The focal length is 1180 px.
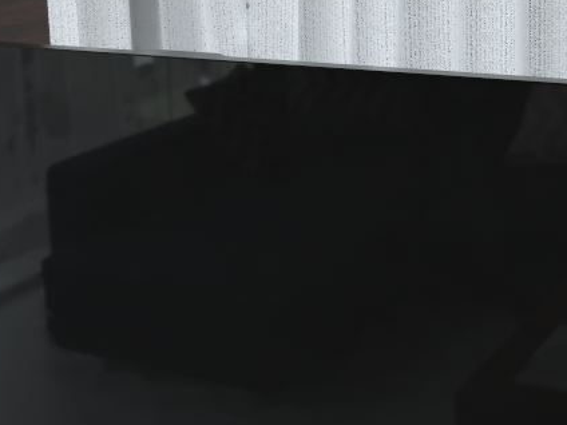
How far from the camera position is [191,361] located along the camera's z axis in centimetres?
108

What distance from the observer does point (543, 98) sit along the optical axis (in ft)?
2.77

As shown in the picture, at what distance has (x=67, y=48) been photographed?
1063 millimetres

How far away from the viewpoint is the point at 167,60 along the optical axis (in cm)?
101

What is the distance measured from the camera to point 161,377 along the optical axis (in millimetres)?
1109

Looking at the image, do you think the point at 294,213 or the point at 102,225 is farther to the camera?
the point at 102,225

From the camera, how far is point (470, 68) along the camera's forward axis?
7.58 ft

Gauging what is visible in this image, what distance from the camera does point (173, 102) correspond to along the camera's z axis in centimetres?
102

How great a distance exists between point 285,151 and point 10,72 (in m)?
0.30

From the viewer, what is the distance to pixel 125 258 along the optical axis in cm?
109

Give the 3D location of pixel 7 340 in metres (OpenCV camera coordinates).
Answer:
(-0.27, 0.12, 1.20)

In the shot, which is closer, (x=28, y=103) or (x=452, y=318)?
(x=452, y=318)

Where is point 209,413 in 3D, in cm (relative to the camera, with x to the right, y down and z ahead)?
(-7, 18, 109)

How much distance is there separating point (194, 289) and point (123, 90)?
0.61 feet

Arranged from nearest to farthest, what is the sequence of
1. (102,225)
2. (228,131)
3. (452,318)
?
(452,318) → (228,131) → (102,225)

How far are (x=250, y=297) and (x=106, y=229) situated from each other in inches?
6.2

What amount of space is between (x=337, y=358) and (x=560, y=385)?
7.6 inches

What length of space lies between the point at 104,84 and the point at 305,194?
216mm

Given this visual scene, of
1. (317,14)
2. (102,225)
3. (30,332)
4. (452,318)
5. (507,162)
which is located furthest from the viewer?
(317,14)

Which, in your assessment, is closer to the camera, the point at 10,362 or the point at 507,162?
the point at 507,162

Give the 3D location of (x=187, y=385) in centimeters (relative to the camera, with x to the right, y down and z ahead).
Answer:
(-9, 15, 109)

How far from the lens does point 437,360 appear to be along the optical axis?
3.12 ft

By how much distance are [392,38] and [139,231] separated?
146 centimetres
